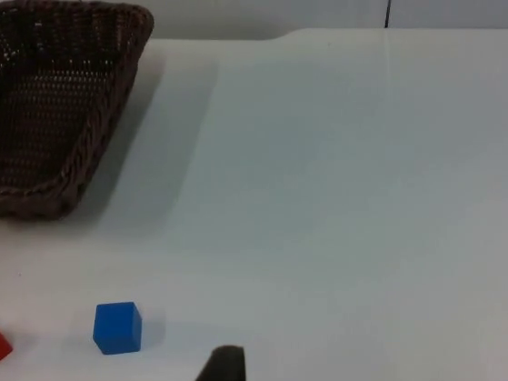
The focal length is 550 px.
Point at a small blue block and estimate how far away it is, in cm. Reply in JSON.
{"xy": [118, 320], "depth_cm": 41.9}
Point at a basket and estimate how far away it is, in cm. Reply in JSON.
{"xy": [57, 61], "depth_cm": 65.4}
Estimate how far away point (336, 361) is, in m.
0.421
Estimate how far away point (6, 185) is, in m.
0.549
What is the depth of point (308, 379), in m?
0.413
